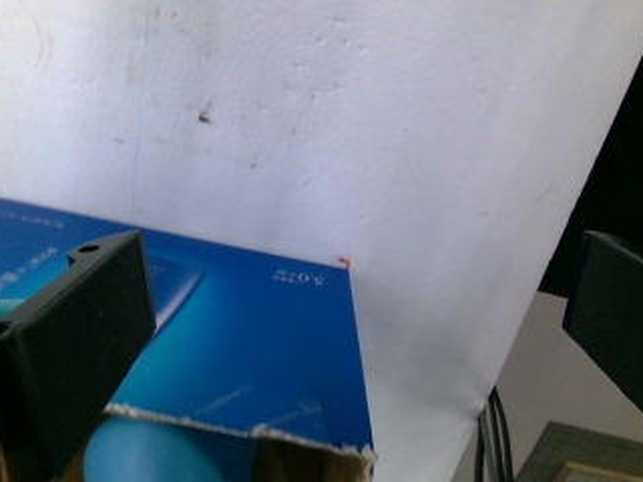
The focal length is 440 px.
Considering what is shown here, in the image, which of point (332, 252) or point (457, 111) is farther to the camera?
point (332, 252)

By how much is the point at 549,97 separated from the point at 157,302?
26.2cm

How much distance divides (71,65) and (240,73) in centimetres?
10.1

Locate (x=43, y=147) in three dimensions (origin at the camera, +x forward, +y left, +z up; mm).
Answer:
(275, 177, 60)

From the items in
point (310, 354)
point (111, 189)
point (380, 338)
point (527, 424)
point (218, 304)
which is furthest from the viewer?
point (527, 424)

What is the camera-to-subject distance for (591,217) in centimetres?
36.6

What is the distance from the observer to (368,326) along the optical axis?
0.326 meters

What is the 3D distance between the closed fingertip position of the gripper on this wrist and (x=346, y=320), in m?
0.133

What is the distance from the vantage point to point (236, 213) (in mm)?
294

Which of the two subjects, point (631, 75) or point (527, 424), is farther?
point (527, 424)

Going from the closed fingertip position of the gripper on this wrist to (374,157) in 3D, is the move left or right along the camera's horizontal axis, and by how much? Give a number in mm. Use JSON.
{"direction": "right", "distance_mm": 25}

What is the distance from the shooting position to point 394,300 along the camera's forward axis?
31.9cm

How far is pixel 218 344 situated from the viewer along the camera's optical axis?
0.195 metres

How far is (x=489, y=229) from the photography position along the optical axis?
303 millimetres

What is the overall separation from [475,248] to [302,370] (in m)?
0.172

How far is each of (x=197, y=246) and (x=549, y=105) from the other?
0.796ft

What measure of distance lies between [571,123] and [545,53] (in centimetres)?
4.8

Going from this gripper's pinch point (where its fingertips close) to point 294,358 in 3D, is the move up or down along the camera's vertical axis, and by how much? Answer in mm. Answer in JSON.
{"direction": "down", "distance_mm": 46}

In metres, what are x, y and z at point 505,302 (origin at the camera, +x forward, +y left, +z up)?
(0.322, -0.136, -0.045)

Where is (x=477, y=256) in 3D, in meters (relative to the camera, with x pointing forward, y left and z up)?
(0.309, -0.110, -0.011)

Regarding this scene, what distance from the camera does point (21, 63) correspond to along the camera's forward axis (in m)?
0.258

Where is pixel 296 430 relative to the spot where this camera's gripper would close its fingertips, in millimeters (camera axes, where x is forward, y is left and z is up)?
(45, 18, -62)

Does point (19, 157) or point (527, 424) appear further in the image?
point (527, 424)

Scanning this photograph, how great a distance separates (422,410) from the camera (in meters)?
0.356

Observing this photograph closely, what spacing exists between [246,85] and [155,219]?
0.354 ft

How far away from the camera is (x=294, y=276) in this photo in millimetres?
278

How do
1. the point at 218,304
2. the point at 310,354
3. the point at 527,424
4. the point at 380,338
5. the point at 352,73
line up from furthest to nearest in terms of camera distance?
the point at 527,424 > the point at 380,338 > the point at 352,73 > the point at 218,304 > the point at 310,354
